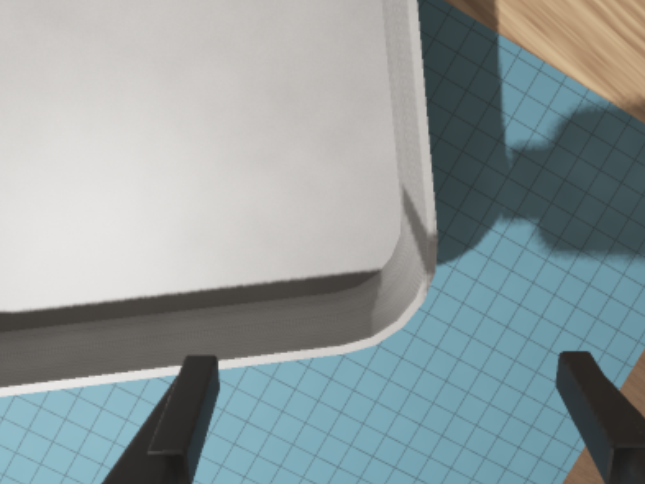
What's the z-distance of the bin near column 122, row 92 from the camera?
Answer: 25.5 centimeters
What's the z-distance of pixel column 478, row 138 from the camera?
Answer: 26.3 centimeters
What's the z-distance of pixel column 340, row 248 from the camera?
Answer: 26.8 centimeters
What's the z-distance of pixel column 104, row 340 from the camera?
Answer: 24.5 centimeters
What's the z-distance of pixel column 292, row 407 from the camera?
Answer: 28.3 centimeters
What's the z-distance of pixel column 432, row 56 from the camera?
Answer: 25.7 centimeters
